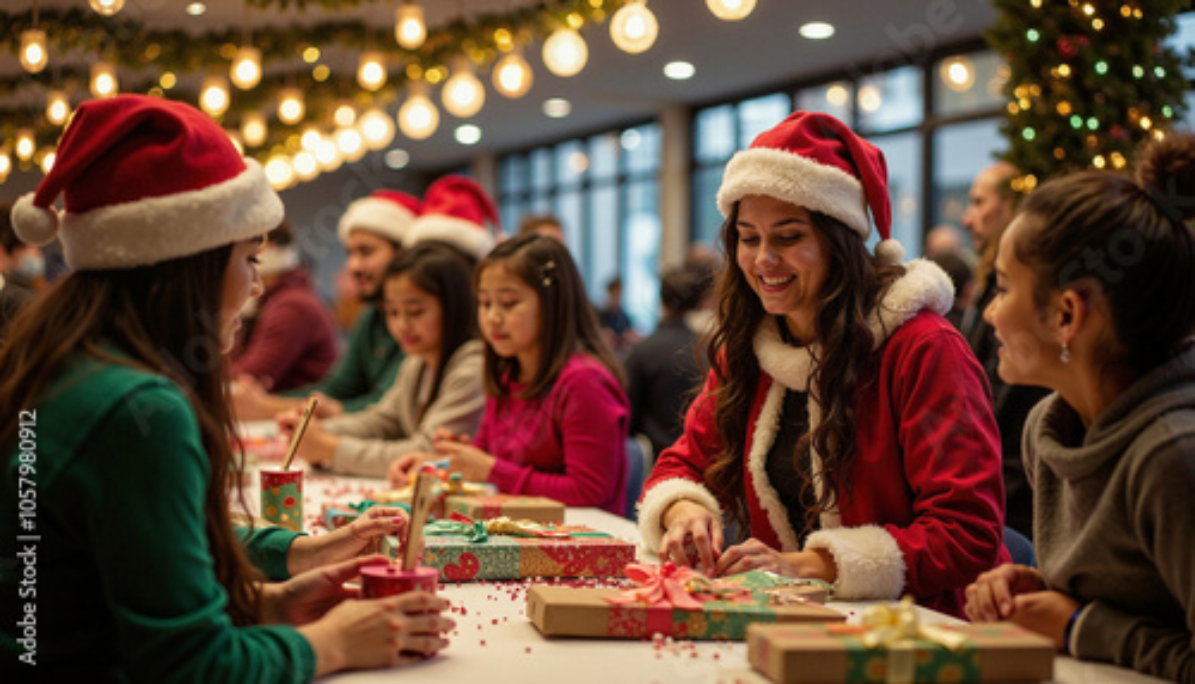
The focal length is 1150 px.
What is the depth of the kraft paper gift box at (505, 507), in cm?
246.9
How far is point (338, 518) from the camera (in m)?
2.458
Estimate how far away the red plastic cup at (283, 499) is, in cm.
240.0
